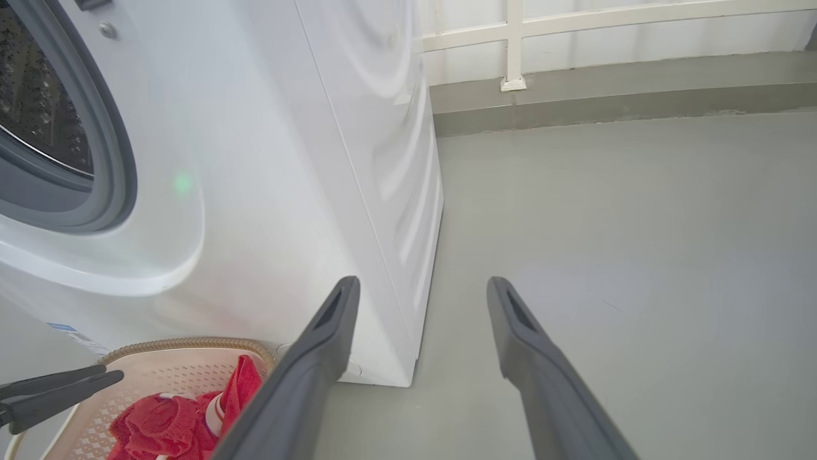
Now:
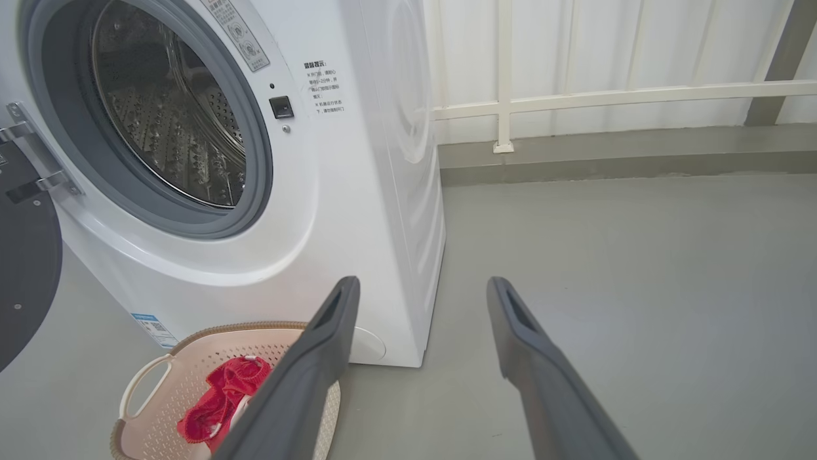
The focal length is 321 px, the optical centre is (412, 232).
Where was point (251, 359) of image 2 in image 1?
[168, 398]
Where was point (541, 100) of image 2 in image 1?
[559, 18]
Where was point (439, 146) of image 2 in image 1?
[432, 87]
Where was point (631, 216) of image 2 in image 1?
[675, 167]
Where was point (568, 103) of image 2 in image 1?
[595, 22]
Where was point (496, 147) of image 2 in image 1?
[504, 84]
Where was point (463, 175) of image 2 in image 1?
[463, 121]
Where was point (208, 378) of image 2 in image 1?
[114, 427]
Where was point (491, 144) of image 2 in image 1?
[498, 80]
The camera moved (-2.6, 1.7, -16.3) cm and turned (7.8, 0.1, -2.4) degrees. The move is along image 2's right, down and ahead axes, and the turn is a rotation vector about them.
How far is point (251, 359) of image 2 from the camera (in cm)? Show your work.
In image 1: (168, 398)
Lens distortion: too large to triangulate
Depth by eye ≈ 44.5 cm
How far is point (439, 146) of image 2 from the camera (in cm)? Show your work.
In image 1: (432, 87)
Lens distortion: small
With the camera's turn undone = (432, 87) rotated by (-7.8, -0.1, 2.4) degrees = (435, 138)
Shift in y = 138 − 146 = -8 px, too small to triangulate
Depth by eye ≈ 111.2 cm
